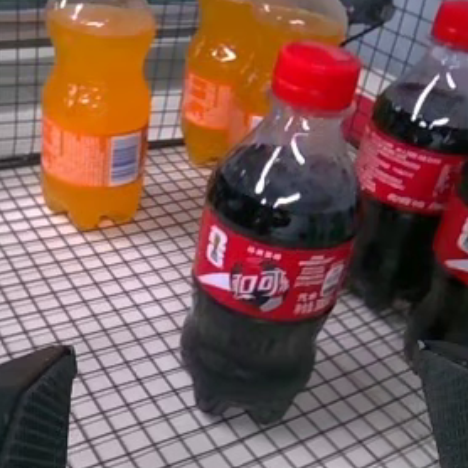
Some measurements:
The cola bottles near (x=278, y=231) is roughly 59 mm across.
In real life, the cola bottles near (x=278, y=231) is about 151 mm long.
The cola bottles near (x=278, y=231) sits 245 mm from the camera.
